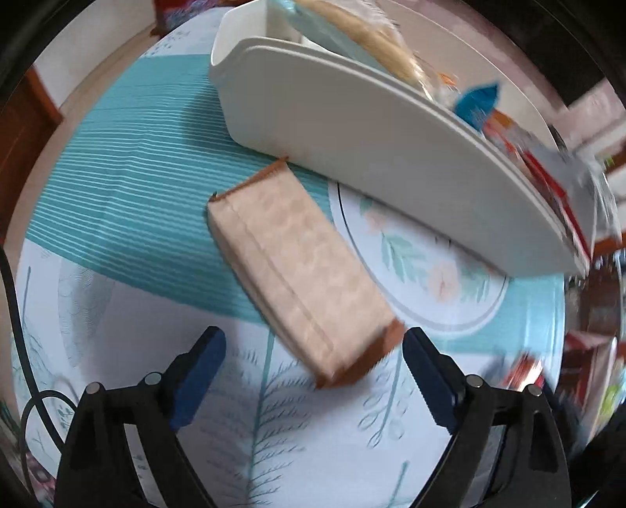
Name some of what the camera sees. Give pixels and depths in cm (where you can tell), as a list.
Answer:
- black cable (44, 417)
- beige snack packet (297, 270)
- white bin (352, 129): 10.3 cm

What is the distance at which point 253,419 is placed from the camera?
0.363ft

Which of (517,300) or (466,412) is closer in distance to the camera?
(466,412)

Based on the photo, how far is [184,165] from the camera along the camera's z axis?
13.1 cm

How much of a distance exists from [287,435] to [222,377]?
5.0cm

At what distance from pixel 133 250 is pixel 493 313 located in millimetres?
272

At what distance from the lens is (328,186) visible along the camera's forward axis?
148mm

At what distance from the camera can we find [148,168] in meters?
0.125

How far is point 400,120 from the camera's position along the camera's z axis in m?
0.087

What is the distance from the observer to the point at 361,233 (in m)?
0.146

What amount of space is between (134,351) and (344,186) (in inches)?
6.50

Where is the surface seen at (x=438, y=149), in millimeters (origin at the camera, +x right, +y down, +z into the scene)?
(61, -55, 94)

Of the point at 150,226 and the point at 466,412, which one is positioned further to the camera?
the point at 150,226

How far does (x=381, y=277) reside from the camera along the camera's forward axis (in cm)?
14.3

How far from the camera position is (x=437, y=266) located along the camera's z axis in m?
0.155

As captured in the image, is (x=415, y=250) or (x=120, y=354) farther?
(x=415, y=250)

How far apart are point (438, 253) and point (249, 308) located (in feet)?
0.436

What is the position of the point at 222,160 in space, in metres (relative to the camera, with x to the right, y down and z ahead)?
(-0.057, -0.067, 0.136)
